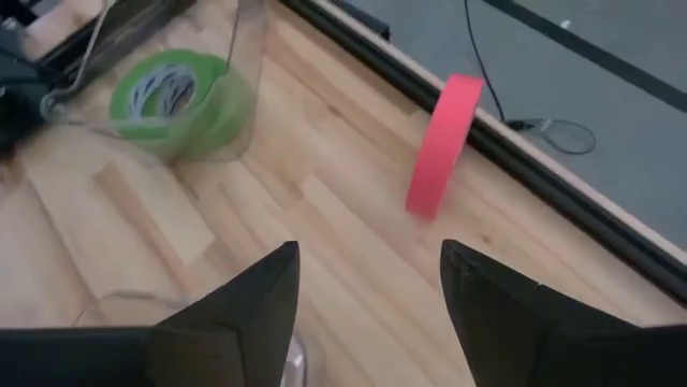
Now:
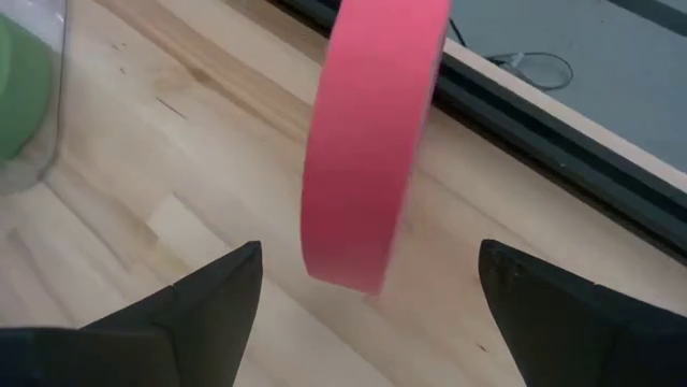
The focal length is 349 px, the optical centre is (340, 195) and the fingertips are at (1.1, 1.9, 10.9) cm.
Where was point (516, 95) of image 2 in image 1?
[517, 146]
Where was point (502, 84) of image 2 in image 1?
[510, 137]
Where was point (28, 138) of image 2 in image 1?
[234, 135]
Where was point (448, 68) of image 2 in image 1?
[479, 125]
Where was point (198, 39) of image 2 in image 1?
[335, 90]
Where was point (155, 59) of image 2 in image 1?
[308, 99]
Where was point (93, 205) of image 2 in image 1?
[268, 175]
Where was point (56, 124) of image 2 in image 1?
[250, 129]
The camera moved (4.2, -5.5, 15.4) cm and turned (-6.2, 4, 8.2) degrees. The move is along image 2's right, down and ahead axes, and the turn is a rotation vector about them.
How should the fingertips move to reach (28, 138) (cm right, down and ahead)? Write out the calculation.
Same point in image 1: (234, 135)
Lens distortion: small
Without the rotation = (234, 135) rotated by (6.2, -4, -8.2) degrees = (193, 112)
Parallax in x = 193 - 28 = 165 px
Pixels from centre = 193 - 340 = -147 px
Depth = (focal length * move right - pixels from centre * move ahead) / parallax = (349 * 4.2 - (-147) * 15.4) / 165 = (1465.8 - (-2263.8)) / 165 = 3729.6 / 165 = 22.6 cm
Right of the camera ~ -20.4 cm
Down from the camera ~ -3.8 cm
From the fingertips = (right, down, depth) - fingertips = (-20.4, -3.8, 22.6) - (1.1, 1.9, 10.9) = (-21.5, -5.7, 11.7) cm
Between the fingers? no
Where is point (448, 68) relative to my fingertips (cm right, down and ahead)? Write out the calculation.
Same point in image 1: (479, 125)
Lens distortion: small
Without the rotation = (479, 125) rotated by (6.2, -4, -8.2) degrees = (441, 69)
Parallax in x = 441 - 448 = -7 px, too small to triangulate
Depth ~ 18.5 cm
Right of the camera = (x - centre x) * depth / focal length = (448 - 340) * 18.5 / 349 = 5.7 cm
Down from the camera = (y - centre y) * depth / focal length = (68 - 195) * 18.5 / 349 = -6.7 cm
From the fingertips = (right, down, depth) - fingertips = (5.7, -6.7, 18.5) - (1.1, 1.9, 10.9) = (4.6, -8.6, 7.6) cm
Between the fingers? no
